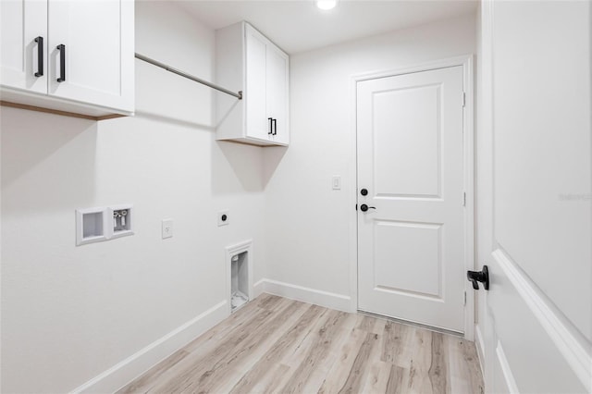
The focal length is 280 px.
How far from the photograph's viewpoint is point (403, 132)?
2.29 metres

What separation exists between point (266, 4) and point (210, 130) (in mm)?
988

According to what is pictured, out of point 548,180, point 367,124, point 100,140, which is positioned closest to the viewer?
point 548,180

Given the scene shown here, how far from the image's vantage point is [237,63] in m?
2.21

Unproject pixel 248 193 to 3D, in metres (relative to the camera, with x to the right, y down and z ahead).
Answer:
(-0.46, -0.03, 2.70)

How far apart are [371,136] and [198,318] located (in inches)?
79.8

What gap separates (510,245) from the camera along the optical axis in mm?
553

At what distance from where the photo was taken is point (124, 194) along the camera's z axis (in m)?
1.65

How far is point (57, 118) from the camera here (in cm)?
135

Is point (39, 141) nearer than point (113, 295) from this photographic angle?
Yes

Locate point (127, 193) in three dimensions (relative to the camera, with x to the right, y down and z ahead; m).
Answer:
(-1.00, -0.02, 1.67)

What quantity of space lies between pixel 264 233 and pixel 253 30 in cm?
184

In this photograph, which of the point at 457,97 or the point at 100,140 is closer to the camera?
the point at 100,140

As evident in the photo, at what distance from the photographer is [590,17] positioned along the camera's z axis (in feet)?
0.86

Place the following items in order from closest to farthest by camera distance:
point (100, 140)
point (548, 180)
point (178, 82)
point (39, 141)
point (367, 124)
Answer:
1. point (548, 180)
2. point (39, 141)
3. point (100, 140)
4. point (178, 82)
5. point (367, 124)

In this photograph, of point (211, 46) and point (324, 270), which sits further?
point (324, 270)

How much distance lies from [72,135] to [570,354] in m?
1.85

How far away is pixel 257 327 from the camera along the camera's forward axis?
7.45ft

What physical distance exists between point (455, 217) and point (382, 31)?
5.32ft

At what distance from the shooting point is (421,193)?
2.25 m

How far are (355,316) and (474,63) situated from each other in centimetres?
221

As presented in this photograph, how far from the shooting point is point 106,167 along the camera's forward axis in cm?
156

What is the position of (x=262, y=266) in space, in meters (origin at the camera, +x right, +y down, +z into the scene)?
(-0.35, 0.73, 2.92)
